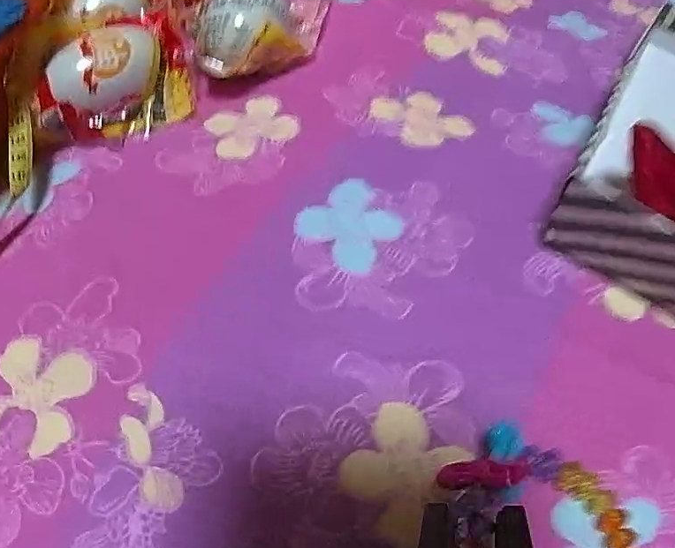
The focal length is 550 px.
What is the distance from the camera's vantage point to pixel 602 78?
0.878ft

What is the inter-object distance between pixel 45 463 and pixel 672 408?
0.20 meters

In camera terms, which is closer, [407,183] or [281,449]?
[281,449]

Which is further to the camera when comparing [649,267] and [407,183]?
[407,183]

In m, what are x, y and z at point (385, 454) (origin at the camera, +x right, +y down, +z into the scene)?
(0.013, 0.050, 0.145)

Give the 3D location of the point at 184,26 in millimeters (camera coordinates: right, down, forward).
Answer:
(-77, -118, 234)

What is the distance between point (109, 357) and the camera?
16.4 centimetres

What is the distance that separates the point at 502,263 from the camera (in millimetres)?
185

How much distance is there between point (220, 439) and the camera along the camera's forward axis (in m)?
0.15

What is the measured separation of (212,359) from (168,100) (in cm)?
13.2

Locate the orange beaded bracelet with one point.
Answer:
[588, 523]

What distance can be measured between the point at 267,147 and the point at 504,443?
0.15m

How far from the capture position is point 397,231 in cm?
19.2

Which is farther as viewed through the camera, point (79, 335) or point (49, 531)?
point (79, 335)

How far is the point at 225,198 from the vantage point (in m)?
0.20

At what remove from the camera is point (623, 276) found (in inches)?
6.90

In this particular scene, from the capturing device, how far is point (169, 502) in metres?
0.14

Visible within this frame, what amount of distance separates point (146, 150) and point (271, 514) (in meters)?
0.16
